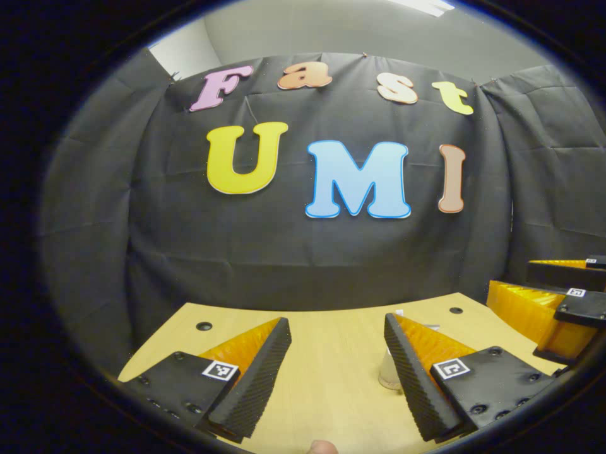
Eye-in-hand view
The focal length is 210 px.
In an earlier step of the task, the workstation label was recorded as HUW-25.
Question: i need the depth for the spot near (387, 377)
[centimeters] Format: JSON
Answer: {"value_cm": 30.0}

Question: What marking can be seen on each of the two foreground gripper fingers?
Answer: Each finger bears a small square black-and-white fiducial marker.

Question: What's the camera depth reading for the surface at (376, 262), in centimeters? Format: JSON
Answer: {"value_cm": 67.0}

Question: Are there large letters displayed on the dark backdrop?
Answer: Yes, large letters are displayed on the dark backdrop.

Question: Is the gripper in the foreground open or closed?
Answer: The gripper is open, with a clear gap between its two fingers.

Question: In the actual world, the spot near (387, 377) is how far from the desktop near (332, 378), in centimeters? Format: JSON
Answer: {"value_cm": 12.7}

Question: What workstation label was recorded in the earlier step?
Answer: HUW-25

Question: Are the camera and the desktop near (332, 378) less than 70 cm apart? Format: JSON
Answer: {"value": true}

